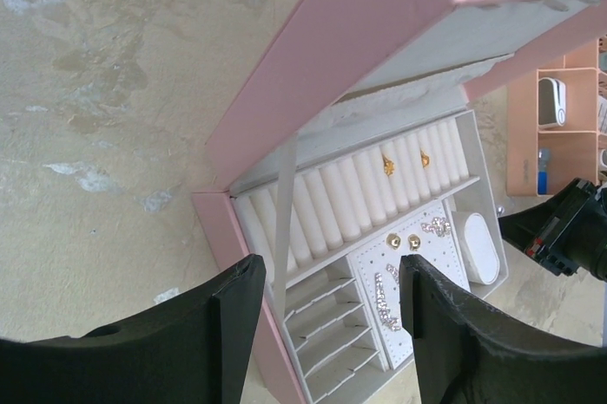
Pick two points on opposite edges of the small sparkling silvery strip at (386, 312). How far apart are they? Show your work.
True size ≈ 4.0 cm
Edge pixels: (375, 281), (393, 330)
Size in the image = √((393 - 375)² + (330 - 281)²) = 52 px
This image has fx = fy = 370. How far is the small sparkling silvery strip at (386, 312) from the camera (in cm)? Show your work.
Depth = focal length · true size / size in the image = 370 · 4.0 / 52 = 28.5 cm
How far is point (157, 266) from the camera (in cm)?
25.4
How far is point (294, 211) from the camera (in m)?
0.242
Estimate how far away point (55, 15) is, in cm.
22.0
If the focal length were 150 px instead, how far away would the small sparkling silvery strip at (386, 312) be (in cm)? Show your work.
Depth = focal length · true size / size in the image = 150 · 4.0 / 52 = 11.5 cm
